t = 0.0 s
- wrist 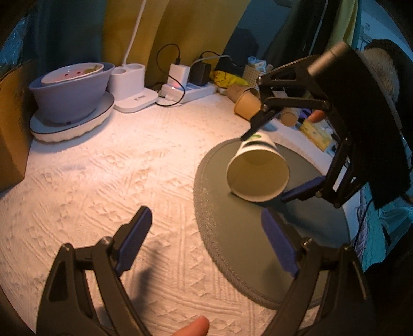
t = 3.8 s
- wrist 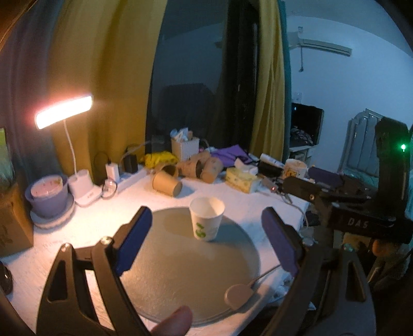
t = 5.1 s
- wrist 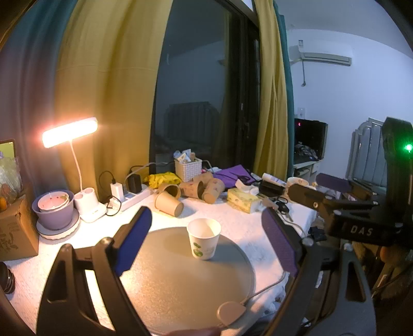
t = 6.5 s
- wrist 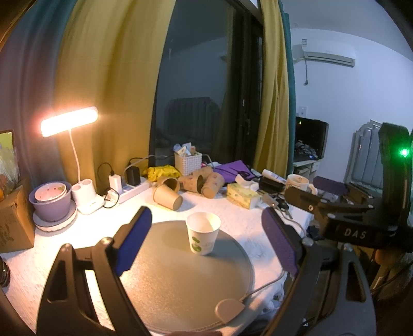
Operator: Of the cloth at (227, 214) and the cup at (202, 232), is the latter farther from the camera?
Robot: Nope
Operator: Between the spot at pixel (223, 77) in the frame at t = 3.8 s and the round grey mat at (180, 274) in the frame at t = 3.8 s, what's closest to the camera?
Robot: The round grey mat at (180, 274) in the frame at t = 3.8 s
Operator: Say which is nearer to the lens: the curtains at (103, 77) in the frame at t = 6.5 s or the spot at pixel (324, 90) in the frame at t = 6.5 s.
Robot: The curtains at (103, 77) in the frame at t = 6.5 s
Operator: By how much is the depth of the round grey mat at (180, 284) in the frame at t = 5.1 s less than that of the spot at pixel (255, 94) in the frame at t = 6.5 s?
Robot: 0.869 metres
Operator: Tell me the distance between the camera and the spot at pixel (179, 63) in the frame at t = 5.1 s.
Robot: ~0.798 metres
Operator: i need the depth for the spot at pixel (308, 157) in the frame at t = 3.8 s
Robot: ~1.500 metres
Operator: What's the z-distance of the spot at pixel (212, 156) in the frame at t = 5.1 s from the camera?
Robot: ~1.250 metres
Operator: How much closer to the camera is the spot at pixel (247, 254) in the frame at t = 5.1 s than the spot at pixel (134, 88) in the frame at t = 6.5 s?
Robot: 0.116 metres
